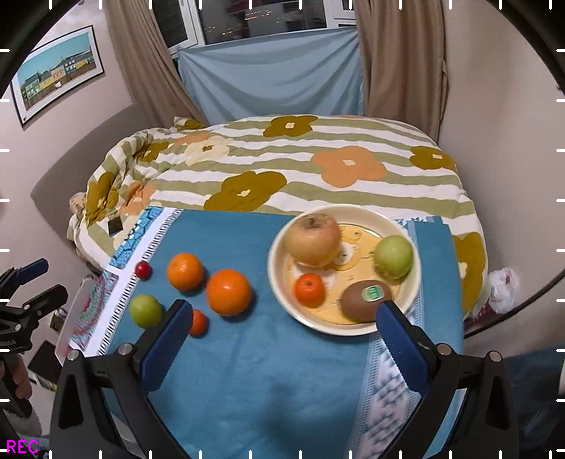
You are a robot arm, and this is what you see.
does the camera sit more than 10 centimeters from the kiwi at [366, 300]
yes
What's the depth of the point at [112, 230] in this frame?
around 74.4 centimeters
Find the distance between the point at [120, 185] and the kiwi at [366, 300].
around 118.6 centimeters
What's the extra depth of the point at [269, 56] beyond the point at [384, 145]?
around 23.1 centimeters
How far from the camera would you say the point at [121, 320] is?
around 28.3 centimeters
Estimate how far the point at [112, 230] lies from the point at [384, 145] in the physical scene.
around 127.9 centimeters
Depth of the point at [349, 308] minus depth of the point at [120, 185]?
around -62.6 centimeters
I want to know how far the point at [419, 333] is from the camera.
around 7.3 centimeters
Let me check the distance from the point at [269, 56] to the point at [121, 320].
around 158.2 centimeters
